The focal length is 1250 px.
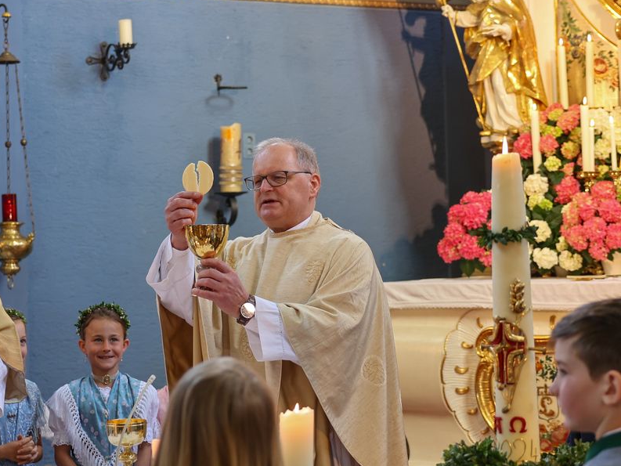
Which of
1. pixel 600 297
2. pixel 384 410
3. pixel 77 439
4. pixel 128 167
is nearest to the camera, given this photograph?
pixel 384 410

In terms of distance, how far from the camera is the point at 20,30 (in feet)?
22.8

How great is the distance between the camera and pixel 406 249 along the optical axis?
8016 millimetres

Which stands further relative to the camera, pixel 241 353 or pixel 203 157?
pixel 203 157

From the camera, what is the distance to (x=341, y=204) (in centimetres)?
781

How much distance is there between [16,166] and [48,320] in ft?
2.89

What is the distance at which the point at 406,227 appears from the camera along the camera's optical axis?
8028 millimetres

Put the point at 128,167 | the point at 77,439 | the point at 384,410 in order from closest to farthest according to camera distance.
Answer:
the point at 384,410 < the point at 77,439 < the point at 128,167

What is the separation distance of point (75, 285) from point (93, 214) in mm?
419

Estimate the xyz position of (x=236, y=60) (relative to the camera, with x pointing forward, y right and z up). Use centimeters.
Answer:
(755, -45, 104)

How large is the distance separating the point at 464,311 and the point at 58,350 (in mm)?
2264

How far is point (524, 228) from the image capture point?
268 centimetres

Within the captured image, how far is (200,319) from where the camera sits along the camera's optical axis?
389 centimetres

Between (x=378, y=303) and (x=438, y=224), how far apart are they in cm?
440

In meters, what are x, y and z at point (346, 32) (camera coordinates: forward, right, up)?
(7.85, 0.22, 1.26)

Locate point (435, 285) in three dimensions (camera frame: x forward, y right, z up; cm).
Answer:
(642, 63, -27)

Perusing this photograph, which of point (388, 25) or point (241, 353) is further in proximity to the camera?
point (388, 25)

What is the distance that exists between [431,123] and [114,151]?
2.16 metres

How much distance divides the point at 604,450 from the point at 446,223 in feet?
20.2

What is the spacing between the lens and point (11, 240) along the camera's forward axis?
21.9 ft

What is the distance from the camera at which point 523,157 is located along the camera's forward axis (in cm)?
682

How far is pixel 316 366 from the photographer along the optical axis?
366 cm

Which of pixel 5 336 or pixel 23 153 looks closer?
pixel 5 336
